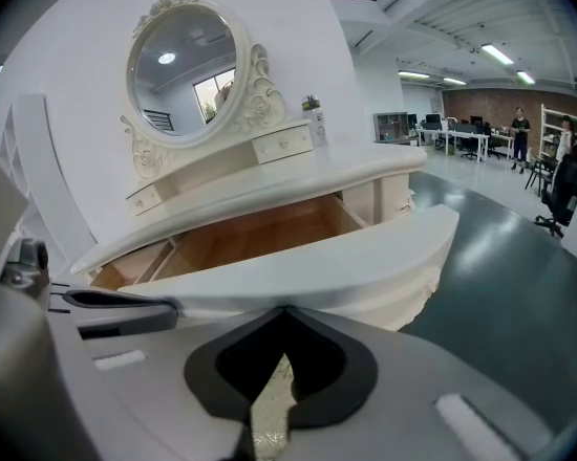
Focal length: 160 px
How far is the curved worktop @ x=271, y=190 from me, looking through this camera? I need it in centimeters. (Use 'not visible' if it's out of view.)

About 19.5cm from the camera.

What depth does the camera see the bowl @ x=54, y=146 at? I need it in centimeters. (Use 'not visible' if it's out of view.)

not visible

